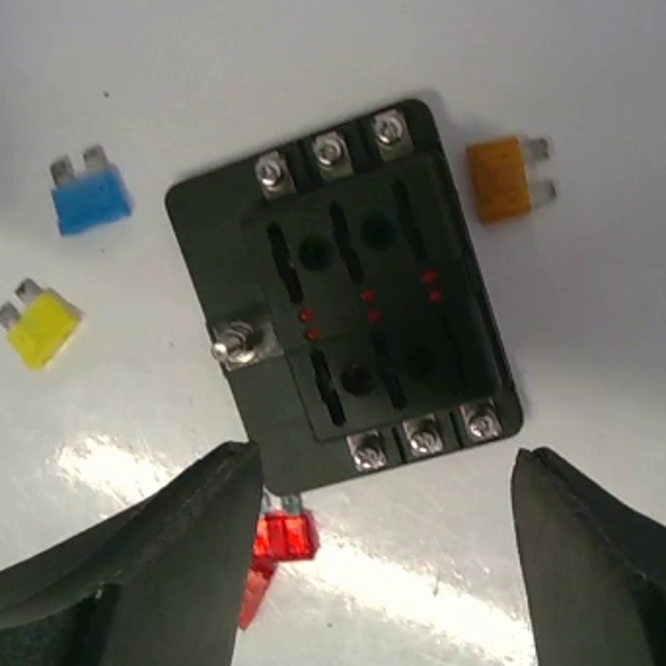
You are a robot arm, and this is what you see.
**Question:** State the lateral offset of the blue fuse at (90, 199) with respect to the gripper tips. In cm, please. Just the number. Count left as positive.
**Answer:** +7.4

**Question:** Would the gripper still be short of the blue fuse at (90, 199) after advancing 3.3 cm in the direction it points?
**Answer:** yep

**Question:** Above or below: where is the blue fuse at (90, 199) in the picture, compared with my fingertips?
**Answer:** above

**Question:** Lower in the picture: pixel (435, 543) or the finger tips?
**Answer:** pixel (435, 543)

